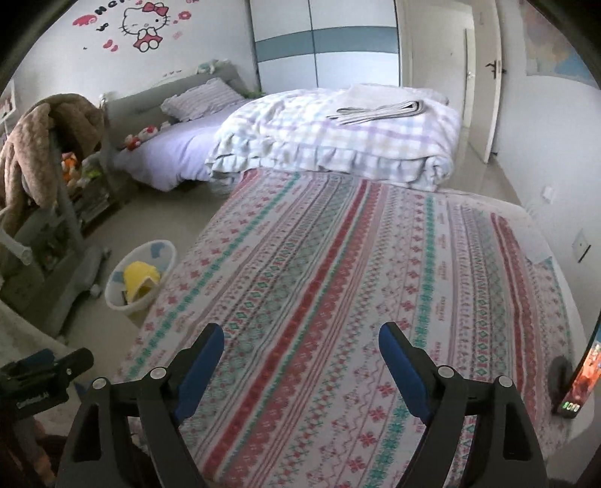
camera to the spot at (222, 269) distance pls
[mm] Roughly 342 mm.
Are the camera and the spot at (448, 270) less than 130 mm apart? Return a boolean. False
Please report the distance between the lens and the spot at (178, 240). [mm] Roughly 929 mm.
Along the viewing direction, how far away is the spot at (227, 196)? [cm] Roughly 109.6 cm.
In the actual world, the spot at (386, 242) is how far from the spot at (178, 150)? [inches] Roughly 36.2 in.
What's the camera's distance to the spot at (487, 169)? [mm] Roughly 1528 mm.
